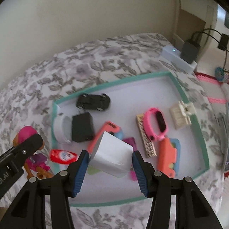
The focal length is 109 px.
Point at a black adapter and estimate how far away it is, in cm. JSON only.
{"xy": [82, 127], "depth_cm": 19.6}
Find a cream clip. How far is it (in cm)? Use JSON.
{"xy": [182, 114], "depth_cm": 15.5}
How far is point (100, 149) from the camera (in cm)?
10.8
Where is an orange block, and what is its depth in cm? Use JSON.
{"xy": [168, 158], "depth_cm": 15.6}
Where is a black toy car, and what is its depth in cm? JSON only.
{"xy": [93, 101], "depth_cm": 21.5}
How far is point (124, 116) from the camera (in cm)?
21.7
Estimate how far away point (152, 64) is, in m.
0.26
